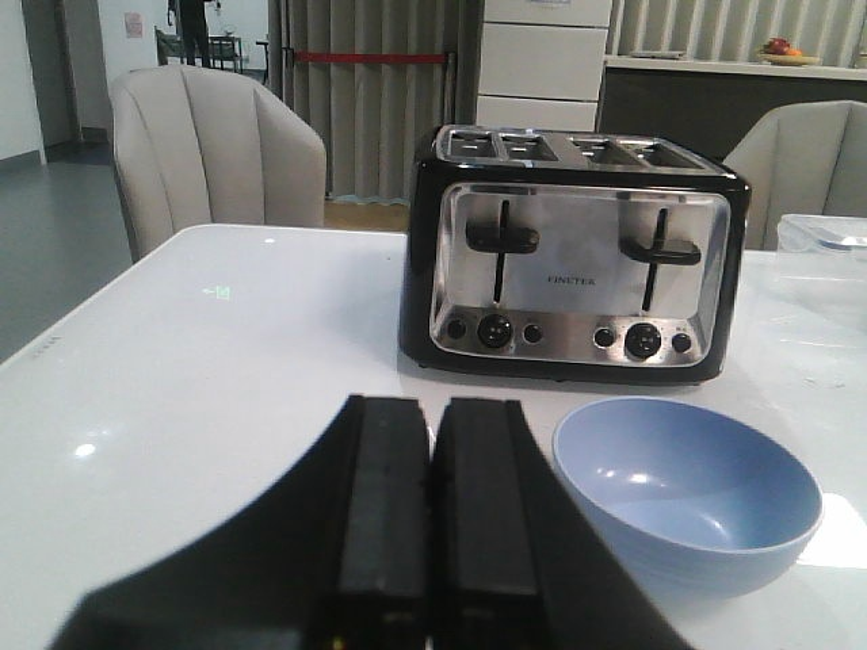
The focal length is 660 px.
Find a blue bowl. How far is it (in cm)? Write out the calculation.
Location: (702, 507)
Edge pixels: (624, 399), (765, 584)
Apparent span = sqrt((765 - 624)^2 + (584 - 399)^2) = 233 px
Actual span ≈ 13.0 cm
Distance = focal length * actual span / apparent span = 660 * 13.0 / 233 = 36.8 cm
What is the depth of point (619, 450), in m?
0.41
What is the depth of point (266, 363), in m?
0.55
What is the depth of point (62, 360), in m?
0.53
